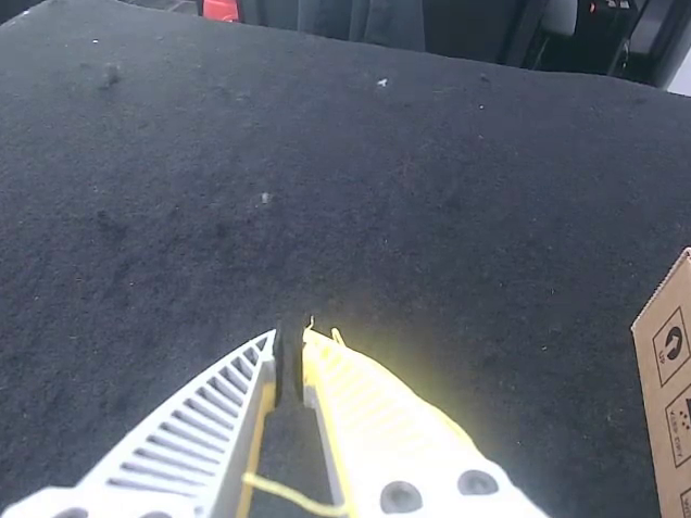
Input: Distance between pixel 47,283 and pixel 301,150 please
Measure in inches.
Output: 7 in
Input: In three-dimensional space, how far apart are pixel 115,131 and pixel 34,76 (inches)?
Output: 5 in
Input: Tell me how far into the scene pixel 573,241 sits, measured from the camera. Measure in inches.
Output: 12 in
Input: Which one is more in the foreground, pixel 159,159 or pixel 466,45?
Output: pixel 159,159
Input: If you measured from the camera, would pixel 47,283 or pixel 34,76 be closer?
Output: pixel 47,283
Input: what is distance of pixel 301,150 to the camera
Measure in inches.
Output: 14 in
Input: Give me the range from the camera to pixel 115,131. Measure in inches.
Output: 15 in
